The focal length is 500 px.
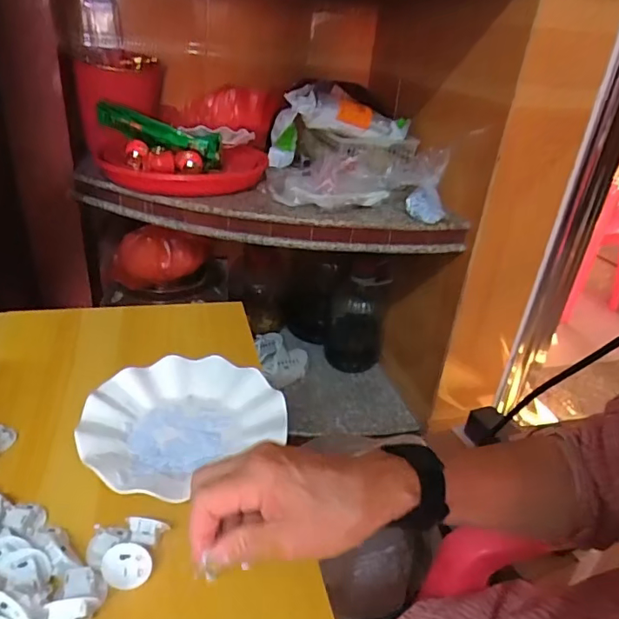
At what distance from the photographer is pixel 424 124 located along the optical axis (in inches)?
41.60

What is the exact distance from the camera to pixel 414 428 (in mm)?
1213

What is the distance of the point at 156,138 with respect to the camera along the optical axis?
1.059 metres

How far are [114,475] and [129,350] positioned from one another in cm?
31.6

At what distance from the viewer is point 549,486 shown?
1.198 ft

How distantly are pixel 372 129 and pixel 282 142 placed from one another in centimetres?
26.2

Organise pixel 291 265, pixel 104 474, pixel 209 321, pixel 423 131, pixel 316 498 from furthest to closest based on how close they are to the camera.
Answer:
pixel 291 265 → pixel 423 131 → pixel 209 321 → pixel 104 474 → pixel 316 498

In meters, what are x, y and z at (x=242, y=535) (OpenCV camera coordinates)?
(-0.041, 0.140, 0.313)

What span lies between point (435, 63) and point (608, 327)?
1461mm

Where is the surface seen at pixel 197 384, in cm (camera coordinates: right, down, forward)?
(-11.9, 8.0, 53.5)

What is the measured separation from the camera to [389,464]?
324 mm

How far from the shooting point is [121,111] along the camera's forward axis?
110.8 centimetres

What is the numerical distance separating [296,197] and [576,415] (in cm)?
100.4

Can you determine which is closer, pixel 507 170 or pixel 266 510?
pixel 266 510

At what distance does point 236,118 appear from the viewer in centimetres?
128.5

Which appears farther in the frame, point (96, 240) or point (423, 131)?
point (96, 240)

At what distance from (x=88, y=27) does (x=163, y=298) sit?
71.0cm

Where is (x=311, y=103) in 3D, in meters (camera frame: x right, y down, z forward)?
(0.004, -0.423, 1.033)

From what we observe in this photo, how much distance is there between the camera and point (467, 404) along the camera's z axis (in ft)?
4.737

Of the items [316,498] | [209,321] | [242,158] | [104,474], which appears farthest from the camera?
[242,158]

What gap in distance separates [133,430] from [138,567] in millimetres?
149

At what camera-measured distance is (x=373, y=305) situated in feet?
4.370

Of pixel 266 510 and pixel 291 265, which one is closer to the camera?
pixel 266 510
